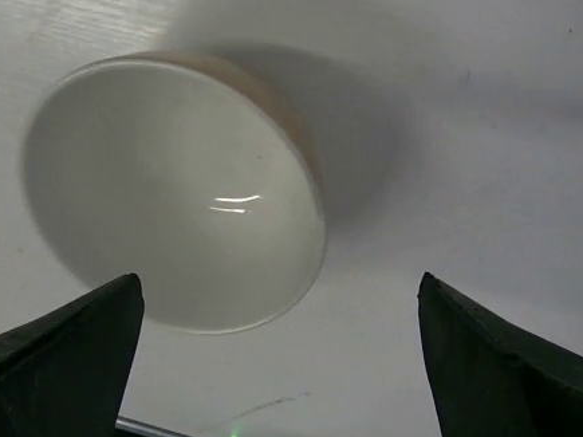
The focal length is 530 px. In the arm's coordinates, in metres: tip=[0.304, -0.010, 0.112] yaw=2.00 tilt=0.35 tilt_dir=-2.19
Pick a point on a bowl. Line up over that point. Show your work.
Bowl: at (170, 170)
Where the gripper would land: (325, 147)
Offset right in the picture ≈ -0.074 m
Offset up in the picture ≈ -0.019 m
Picture right, in the arm's axes = (cos(yaw), sin(yaw)) = (cos(2.00), sin(2.00)) = (-0.416, 0.909)
Picture up, in the arm's axes = (-sin(yaw), cos(yaw)) = (-0.909, -0.416)
Move = offset right × picture right + offset up × picture up = -0.074 × (-0.416, 0.909) + (-0.019) × (-0.909, -0.416) = (0.048, -0.059) m
New position = tip + move = (0.304, -0.010) + (0.048, -0.059) = (0.352, -0.069) m
Length of the move = √(0.048² + (-0.059)²) = 0.076 m
Lined up before moving (within 0.02 m)? 0.076 ≥ 0.02, so no
